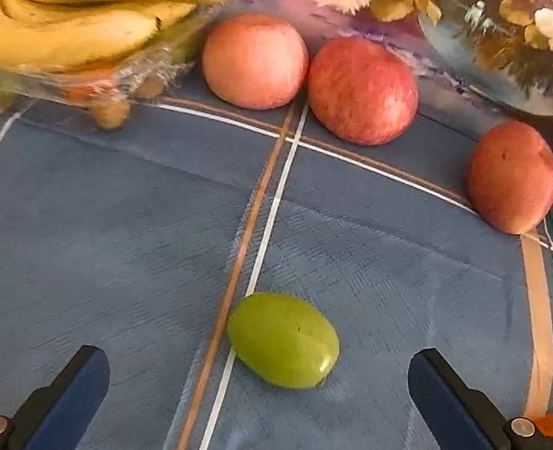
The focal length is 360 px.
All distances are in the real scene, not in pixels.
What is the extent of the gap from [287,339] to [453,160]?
0.206 meters

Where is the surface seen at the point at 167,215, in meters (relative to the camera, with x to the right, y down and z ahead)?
(-0.058, -0.005, 0.187)

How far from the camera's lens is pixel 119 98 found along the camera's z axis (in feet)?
0.578

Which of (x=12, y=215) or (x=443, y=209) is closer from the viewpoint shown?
(x=12, y=215)

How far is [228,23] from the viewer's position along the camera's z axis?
0.205 metres

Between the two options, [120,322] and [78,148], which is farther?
[78,148]

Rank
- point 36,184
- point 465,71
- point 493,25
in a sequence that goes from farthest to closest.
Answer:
point 465,71 > point 493,25 > point 36,184

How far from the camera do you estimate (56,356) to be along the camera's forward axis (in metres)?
0.139

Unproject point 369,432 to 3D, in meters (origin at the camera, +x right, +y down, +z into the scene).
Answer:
(0.047, 0.101, 0.152)

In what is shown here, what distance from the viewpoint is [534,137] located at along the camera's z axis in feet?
0.652

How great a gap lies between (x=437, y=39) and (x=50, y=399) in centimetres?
30.3

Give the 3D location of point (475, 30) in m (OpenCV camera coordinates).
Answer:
(0.152, -0.148, 0.214)

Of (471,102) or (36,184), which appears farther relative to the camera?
(471,102)

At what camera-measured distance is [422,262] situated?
203 millimetres

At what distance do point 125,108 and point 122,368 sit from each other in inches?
5.94

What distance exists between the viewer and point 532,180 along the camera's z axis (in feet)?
0.632

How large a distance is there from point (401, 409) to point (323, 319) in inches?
2.76

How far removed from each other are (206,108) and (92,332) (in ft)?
0.517

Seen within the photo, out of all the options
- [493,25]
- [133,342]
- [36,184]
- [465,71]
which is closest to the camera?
[133,342]

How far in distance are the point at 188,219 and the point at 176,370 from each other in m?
0.079

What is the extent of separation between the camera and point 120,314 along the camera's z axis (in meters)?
0.157

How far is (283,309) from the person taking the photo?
0.145 m

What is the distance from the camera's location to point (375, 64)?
20.6 cm
